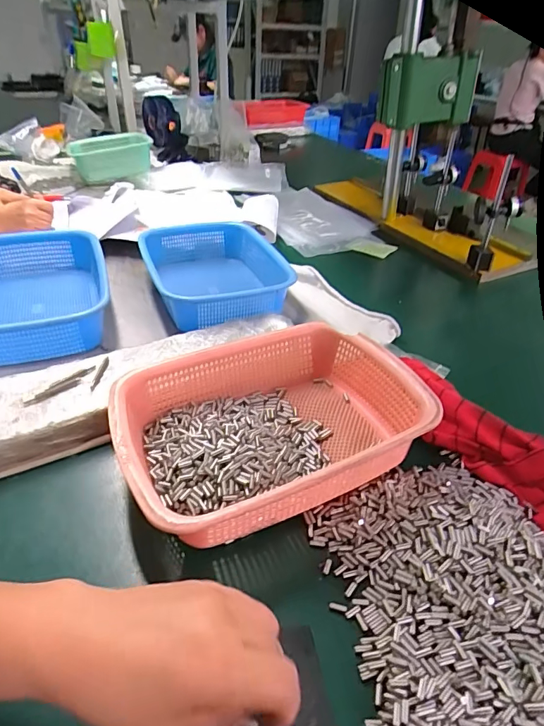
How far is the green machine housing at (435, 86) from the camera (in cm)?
92.9
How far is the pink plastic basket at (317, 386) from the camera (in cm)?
47.2
